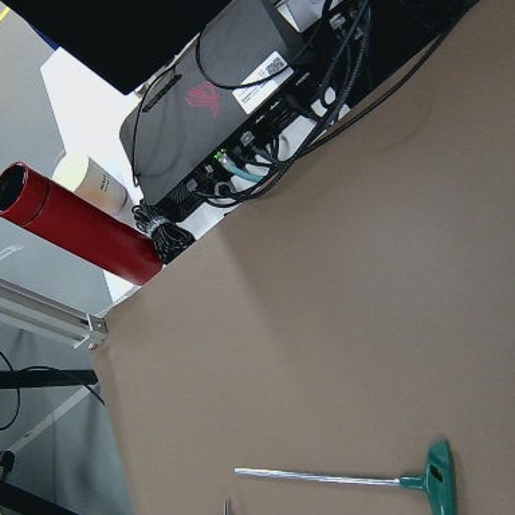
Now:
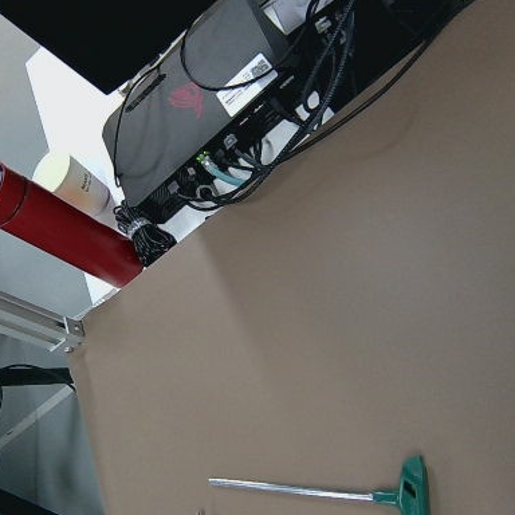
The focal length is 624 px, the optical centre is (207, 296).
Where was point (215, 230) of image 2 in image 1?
[234, 225]
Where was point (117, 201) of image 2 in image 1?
[135, 201]
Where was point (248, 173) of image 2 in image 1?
[266, 169]
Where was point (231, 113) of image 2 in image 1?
[247, 110]
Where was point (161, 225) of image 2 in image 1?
[180, 223]
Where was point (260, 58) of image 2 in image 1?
[275, 56]
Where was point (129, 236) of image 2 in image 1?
[148, 235]
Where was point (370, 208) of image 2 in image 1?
[389, 200]
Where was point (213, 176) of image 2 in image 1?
[231, 173]
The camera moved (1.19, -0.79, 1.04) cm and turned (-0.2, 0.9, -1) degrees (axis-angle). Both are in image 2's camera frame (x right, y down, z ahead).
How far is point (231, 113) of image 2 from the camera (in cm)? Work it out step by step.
Same point in image 1: (247, 110)
Lens distortion: small
Corrected for the turn = (247, 110) rotated by (0.2, -0.9, 1) degrees = (240, 108)
Disparity in x = 240 - 231 = 9 px, too small to triangulate
Depth by eye: about 71.2 cm
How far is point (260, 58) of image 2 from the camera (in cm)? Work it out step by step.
Same point in image 1: (275, 56)
Lens distortion: small
Corrected for the turn = (275, 56) rotated by (0.2, -0.9, 1) degrees = (269, 55)
Disparity in x = 269 - 260 = 9 px, too small to triangulate
Depth by eye: about 70.9 cm
